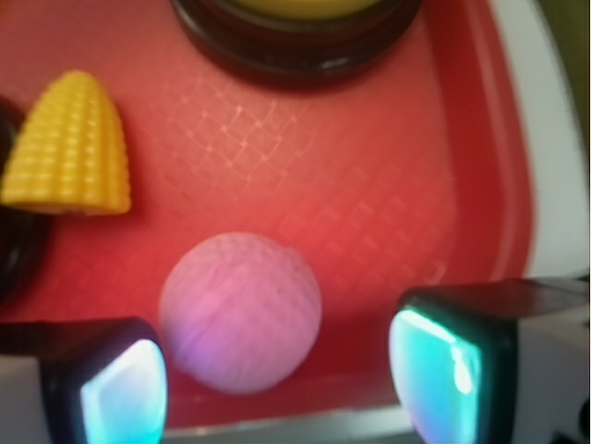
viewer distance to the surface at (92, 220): 99 mm
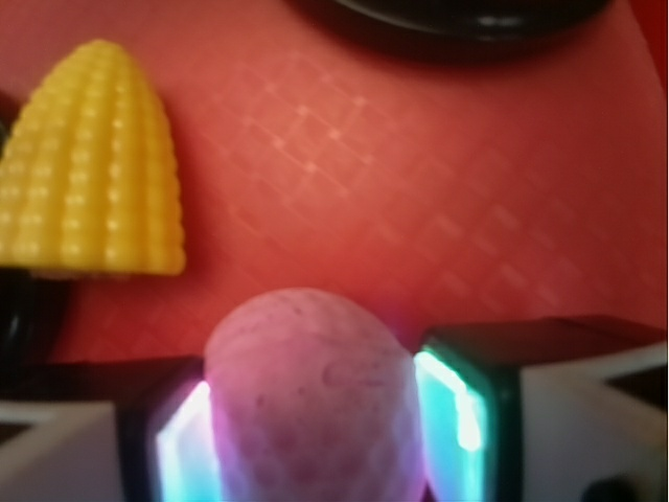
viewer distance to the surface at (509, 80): 69 mm
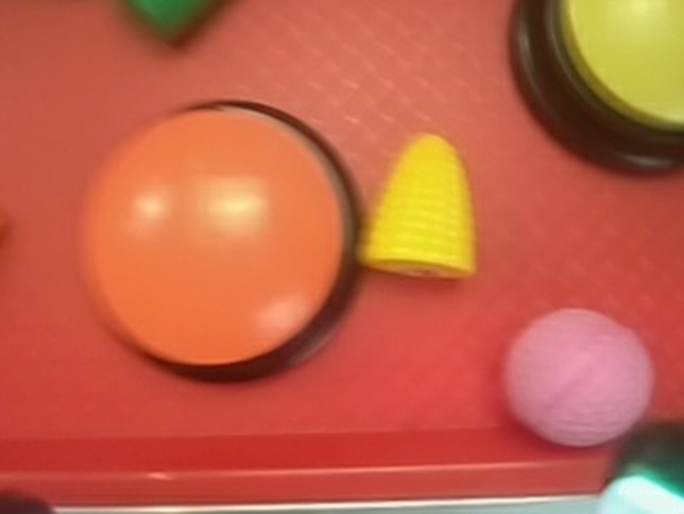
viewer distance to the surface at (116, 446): 224 mm
